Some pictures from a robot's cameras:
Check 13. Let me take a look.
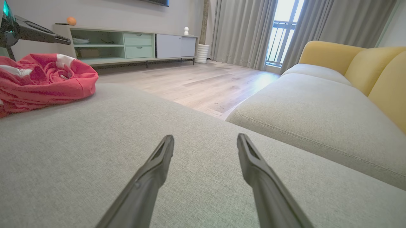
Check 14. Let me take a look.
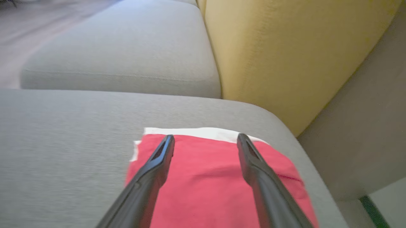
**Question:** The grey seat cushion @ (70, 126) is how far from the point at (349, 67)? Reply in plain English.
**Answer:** Roughly 58.1 centimetres.

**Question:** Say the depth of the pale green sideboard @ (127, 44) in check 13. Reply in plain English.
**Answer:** Somewhere near 185.4 centimetres.

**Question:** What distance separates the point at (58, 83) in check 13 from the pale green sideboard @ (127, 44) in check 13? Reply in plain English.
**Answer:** That's roughly 190.5 centimetres.

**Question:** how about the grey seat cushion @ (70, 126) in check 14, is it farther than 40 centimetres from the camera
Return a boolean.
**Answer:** False

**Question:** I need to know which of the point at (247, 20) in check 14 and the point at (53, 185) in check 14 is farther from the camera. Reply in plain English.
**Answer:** The point at (247, 20) in check 14 is farther.

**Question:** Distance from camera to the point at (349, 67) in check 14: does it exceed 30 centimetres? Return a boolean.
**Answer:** True

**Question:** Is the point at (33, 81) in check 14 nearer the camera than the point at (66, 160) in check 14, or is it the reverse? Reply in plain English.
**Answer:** Looks like the point at (66, 160) in check 14.

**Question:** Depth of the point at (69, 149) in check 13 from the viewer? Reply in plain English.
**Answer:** Roughly 21.0 centimetres.

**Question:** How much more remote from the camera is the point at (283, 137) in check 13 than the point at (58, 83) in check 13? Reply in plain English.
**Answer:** It's 12.8 centimetres deeper.

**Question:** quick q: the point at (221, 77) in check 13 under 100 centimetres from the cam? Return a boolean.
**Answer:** False

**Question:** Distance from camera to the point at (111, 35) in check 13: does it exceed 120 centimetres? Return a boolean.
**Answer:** True

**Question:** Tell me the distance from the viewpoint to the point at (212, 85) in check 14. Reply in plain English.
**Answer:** Somewhere near 46.1 centimetres.

